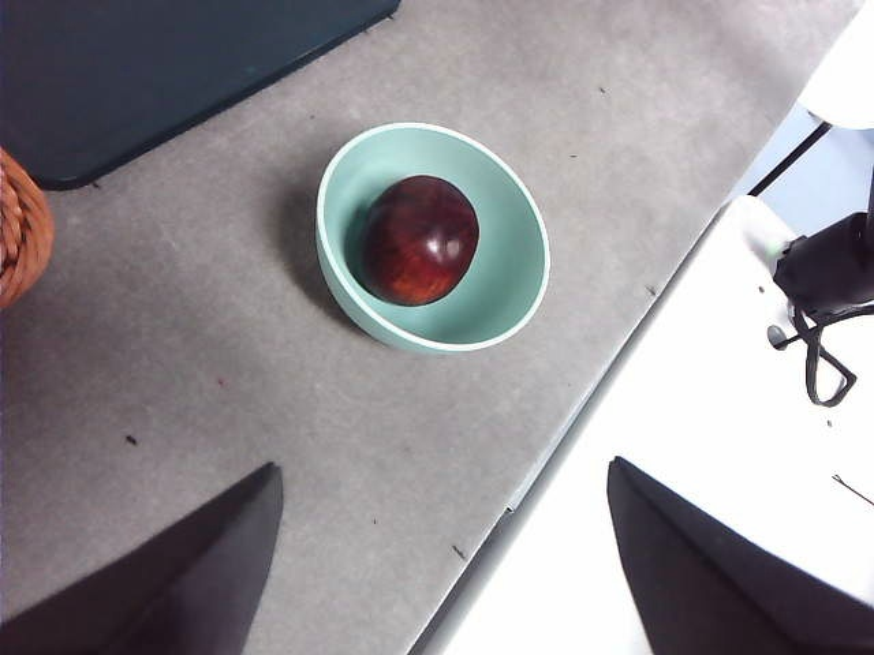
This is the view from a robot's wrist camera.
Input: If you stood opposite the camera facing the lens, which side is the brown wicker basket at column 25, row 217 on, right or left? Return JSON.
Output: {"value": "right"}
Input: Would panning the wrist camera slightly left bring the brown wicker basket at column 25, row 217 nearer the image centre? Return JSON.
Output: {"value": "yes"}
